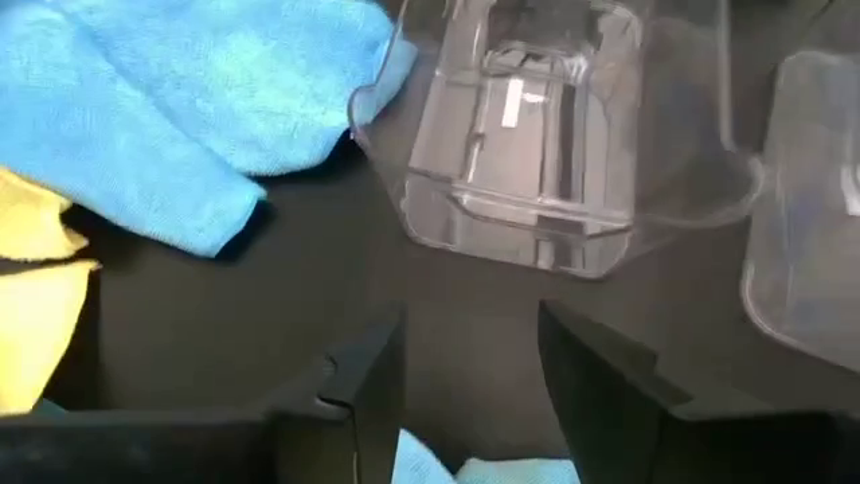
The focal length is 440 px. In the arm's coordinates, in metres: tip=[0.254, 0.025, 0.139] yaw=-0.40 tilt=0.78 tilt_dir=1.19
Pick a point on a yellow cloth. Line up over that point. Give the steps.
Yellow cloth: at (36, 239)
Where the gripper would land: (455, 387)
Gap right in the picture ≈ -0.245 m
Gap up in the picture ≈ 0.078 m
Picture right, in the arm's axes = (cos(yaw), sin(yaw)) = (cos(-0.40), sin(-0.40)) = (0.921, -0.389)
Picture up, in the arm's axes = (-sin(yaw), cos(yaw)) = (0.389, 0.921)
Move = gap right × picture right + gap up × picture up = -0.245 × (0.921, -0.389) + 0.078 × (0.389, 0.921) = (-0.195, 0.167) m
Target = tip + move = (0.254, 0.025) + (-0.195, 0.167) = (0.059, 0.192) m
Length of the move = √((-0.195)² + 0.167²) = 0.257 m
Lined up to begin with (within 0.02 m)? 0.257 ≥ 0.02, so no
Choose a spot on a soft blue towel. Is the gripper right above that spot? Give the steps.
Soft blue towel: at (163, 92)
Where the gripper would land: (455, 387)
Gap right in the picture ≈ -0.183 m
Gap up in the picture ≈ 0.173 m
Picture right, in the arm's axes = (cos(yaw), sin(yaw)) = (cos(-0.40), sin(-0.40)) = (0.921, -0.389)
Picture up, in the arm's axes = (-sin(yaw), cos(yaw)) = (0.389, 0.921)
Move = gap right × picture right + gap up × picture up = -0.183 × (0.921, -0.389) + 0.173 × (0.389, 0.921) = (-0.101, 0.231) m
Target = tip + move = (0.254, 0.025) + (-0.101, 0.231) = (0.153, 0.256) m
Length of the move = √((-0.101)² + 0.231²) = 0.252 m
Lined up (within 0.02 m)? 0.252 ≥ 0.02, so no
